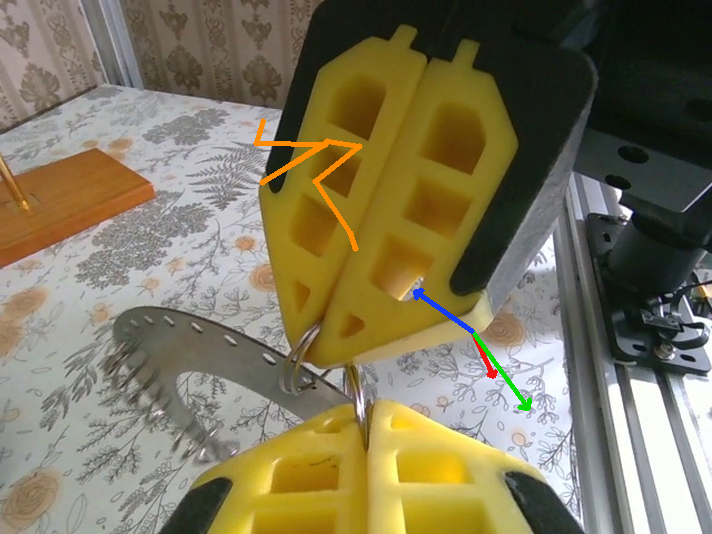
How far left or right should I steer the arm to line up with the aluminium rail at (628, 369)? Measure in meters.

0.208 metres right

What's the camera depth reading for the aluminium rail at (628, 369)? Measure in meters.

0.335 metres

